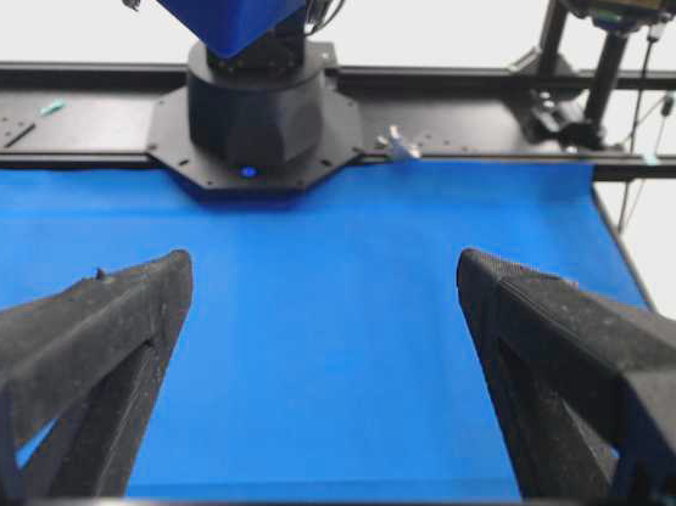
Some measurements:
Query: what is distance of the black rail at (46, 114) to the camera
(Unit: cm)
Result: I'd say 77.2cm.
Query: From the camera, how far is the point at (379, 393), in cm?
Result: The point at (379, 393) sits about 54.0cm away.
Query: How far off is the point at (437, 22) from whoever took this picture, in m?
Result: Roughly 1.018m from the viewpoint.
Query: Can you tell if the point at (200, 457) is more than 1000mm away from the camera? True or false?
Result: False.
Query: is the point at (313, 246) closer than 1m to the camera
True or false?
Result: True.
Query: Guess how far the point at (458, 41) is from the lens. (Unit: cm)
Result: Roughly 97.5cm.
